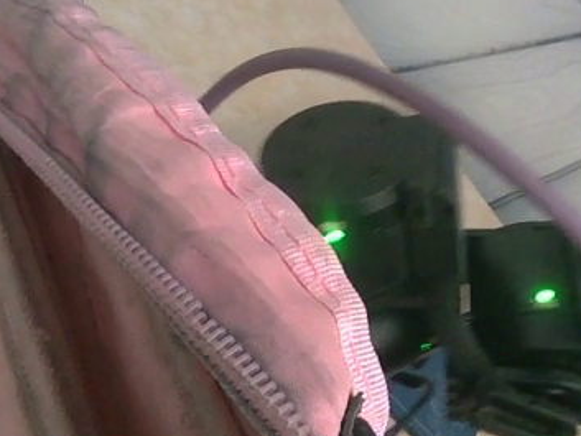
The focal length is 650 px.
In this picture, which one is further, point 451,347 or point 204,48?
point 204,48

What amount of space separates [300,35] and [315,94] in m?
0.09

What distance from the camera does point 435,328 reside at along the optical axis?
0.761ft

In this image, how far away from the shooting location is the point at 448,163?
0.23 meters

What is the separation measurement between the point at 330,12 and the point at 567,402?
2.177 ft

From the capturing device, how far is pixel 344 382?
0.281ft

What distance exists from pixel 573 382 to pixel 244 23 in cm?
55.0

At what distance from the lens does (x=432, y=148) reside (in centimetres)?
23.2

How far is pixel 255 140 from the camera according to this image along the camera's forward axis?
599mm

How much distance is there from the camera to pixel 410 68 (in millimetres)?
851

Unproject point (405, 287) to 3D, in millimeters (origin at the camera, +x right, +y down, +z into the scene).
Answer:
(42, 25, 231)

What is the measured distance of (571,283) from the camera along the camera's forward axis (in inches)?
9.27

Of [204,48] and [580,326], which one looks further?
[204,48]

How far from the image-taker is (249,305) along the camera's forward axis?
88 millimetres

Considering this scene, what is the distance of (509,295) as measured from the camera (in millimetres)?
238

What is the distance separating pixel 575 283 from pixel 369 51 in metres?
0.63

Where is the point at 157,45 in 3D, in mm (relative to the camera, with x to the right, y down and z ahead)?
(-119, -155, 588)

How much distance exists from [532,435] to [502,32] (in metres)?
0.66

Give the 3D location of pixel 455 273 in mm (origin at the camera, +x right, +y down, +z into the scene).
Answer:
(57, 19, 222)

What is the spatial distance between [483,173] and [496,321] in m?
0.60
